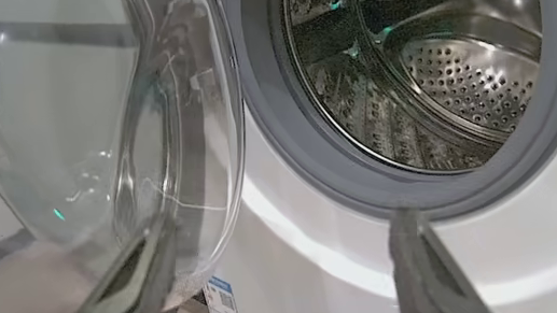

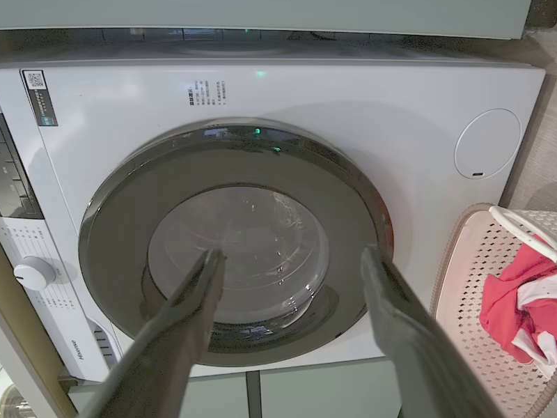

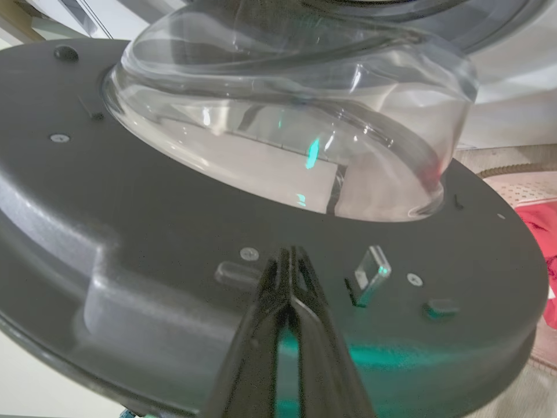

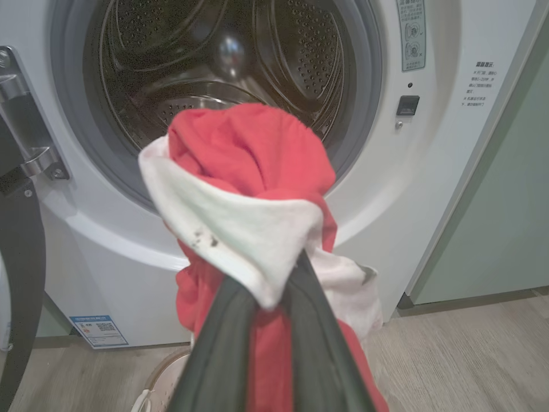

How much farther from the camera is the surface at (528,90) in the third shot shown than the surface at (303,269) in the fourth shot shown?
9.4 in

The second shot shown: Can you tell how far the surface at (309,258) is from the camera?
24.3 in

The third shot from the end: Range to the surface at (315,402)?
31.9 in

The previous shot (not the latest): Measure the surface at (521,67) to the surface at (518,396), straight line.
20.9 in

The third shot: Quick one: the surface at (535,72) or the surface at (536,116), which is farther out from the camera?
The surface at (536,116)

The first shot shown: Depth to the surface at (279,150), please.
22.2 in

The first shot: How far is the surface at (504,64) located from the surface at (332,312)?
16.2 in

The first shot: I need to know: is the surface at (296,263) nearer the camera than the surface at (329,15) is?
Yes

